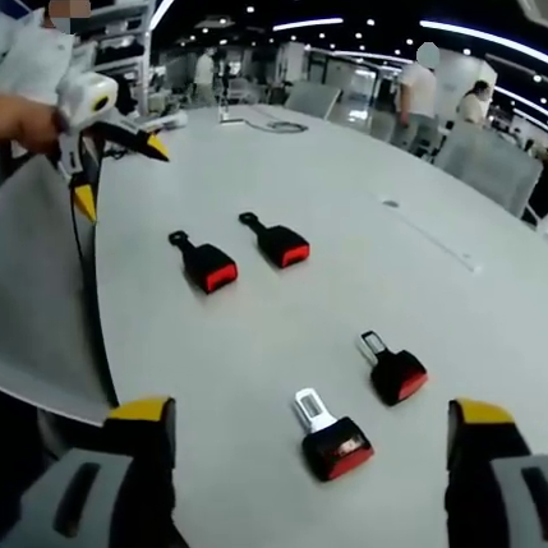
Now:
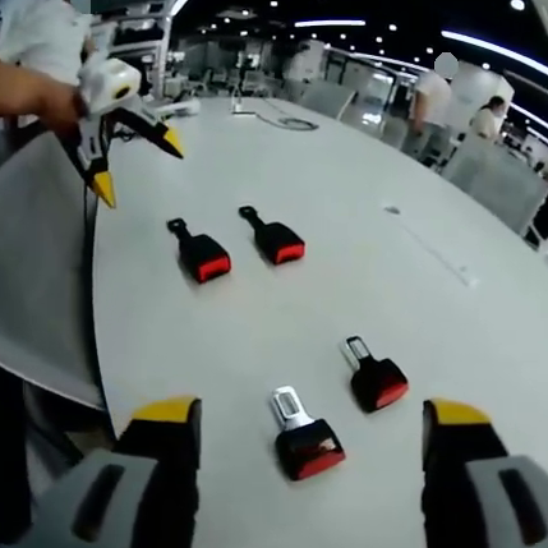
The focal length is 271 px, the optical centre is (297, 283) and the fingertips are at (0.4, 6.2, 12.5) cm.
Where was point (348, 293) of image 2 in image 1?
[356, 289]
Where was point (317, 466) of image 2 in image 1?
[346, 465]
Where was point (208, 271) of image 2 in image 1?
[215, 280]
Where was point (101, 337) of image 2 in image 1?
[112, 356]
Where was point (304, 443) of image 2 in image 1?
[331, 444]
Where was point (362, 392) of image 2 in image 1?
[382, 386]
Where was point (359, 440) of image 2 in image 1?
[385, 434]
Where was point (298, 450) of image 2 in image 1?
[326, 451]
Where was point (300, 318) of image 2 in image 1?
[313, 319]
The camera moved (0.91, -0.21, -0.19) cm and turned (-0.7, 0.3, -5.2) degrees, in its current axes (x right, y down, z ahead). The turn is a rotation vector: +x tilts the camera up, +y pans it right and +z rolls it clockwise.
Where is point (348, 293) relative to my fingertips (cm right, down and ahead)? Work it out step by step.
Match in image 1: (356, 289)
Lens distortion: small
Without the rotation = (356, 289) rotated by (0.7, -0.3, 5.2) degrees = (354, 291)
Parallax in x = 354 - 348 = 6 px, too small to triangulate
Depth by eye ≈ 36.6 cm
Right of the camera = (x - centre x) * depth / focal length = (348 - 297) * 36.6 / 271 = 6.9 cm
Down from the camera = (y - centre y) * depth / focal length = (293 - 283) * 36.6 / 271 = 1.4 cm
Offset = (right, down, depth) - fingertips = (6.9, 1.4, 36.6) - (0.4, 6.2, 12.5) = (6.5, -4.8, 24.1) cm
Between the fingers? no
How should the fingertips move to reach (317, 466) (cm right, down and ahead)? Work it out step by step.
Match in image 1: (346, 465)
Lens distortion: too large to triangulate
Depth by eye ≈ 18.6 cm
Right of the camera ≈ 1.6 cm
Down from the camera ≈ 15.1 cm
Offset = (right, down, depth) - fingertips = (1.6, 15.1, 18.6) - (0.4, 6.2, 12.5) = (1.2, 8.9, 6.1) cm
Between the fingers? no
